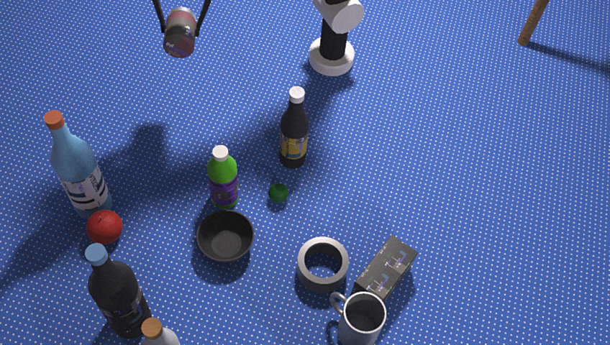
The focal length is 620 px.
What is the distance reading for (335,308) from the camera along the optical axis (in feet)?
3.87

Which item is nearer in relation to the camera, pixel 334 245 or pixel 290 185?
pixel 334 245

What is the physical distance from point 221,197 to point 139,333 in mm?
311

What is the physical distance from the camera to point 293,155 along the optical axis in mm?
1335

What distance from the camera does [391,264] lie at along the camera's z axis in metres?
1.19

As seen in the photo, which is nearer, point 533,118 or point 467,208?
point 467,208

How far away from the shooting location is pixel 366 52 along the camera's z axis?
62.33 inches

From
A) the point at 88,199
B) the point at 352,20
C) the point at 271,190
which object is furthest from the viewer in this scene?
the point at 352,20

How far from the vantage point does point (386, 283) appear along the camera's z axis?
3.818 feet

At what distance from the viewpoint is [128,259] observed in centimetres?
124.3

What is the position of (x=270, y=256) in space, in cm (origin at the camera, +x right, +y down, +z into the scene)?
(-7.0, 17.3, 126.3)

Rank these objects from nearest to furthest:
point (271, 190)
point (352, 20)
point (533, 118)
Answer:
point (271, 190), point (352, 20), point (533, 118)

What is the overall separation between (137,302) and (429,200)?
655 mm

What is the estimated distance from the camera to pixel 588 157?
1.45m

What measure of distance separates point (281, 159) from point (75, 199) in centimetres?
43.8

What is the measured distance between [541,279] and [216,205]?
0.69 meters

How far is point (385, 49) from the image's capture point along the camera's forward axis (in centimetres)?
159.2

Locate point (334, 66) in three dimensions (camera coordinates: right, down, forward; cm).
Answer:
(7.3, -25.9, 150.5)

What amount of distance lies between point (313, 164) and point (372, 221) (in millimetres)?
190

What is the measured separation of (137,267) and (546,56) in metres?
1.15

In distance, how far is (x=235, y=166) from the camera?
122.7cm

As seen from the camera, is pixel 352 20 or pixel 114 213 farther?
pixel 352 20

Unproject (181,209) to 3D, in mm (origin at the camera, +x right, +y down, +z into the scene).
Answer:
(-262, 79, 1310)
